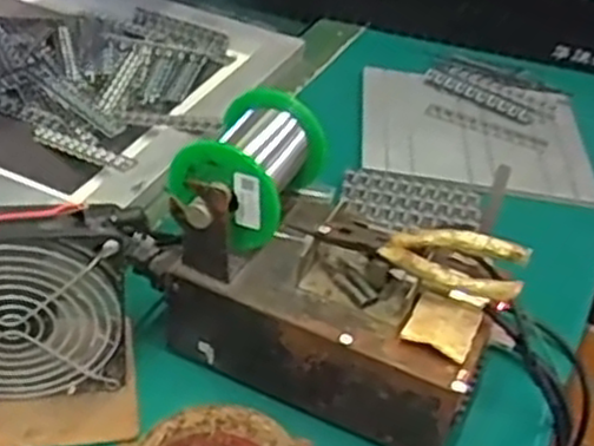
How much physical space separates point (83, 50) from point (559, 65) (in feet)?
1.643

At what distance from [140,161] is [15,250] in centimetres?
25.9

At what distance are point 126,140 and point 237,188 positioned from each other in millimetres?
261

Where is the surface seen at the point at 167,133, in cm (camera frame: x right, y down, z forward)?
(-10.6, -7.3, 69.4)

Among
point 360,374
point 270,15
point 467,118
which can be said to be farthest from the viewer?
point 270,15

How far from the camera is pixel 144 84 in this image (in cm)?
77.6

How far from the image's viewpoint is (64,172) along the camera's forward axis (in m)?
0.672

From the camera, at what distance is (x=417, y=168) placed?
720 millimetres

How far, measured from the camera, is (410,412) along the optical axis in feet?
1.520

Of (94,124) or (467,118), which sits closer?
(94,124)

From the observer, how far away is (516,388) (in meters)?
0.532

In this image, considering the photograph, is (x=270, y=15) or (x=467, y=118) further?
(x=270, y=15)

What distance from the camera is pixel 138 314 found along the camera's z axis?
53.8 centimetres

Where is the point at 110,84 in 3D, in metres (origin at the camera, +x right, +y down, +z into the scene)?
(-0.168, -0.124, 0.760)

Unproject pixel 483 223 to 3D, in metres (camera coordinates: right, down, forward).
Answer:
(0.144, 0.001, 0.666)

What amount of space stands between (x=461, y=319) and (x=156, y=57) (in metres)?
0.446

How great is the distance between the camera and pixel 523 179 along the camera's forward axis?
2.383 ft

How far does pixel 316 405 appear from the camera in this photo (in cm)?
50.0

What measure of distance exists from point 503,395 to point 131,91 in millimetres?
424

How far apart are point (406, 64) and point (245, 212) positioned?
460mm

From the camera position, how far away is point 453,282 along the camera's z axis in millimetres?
466

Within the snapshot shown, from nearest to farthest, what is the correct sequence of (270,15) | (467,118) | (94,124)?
(94,124)
(467,118)
(270,15)

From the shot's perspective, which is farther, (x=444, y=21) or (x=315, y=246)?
(x=444, y=21)
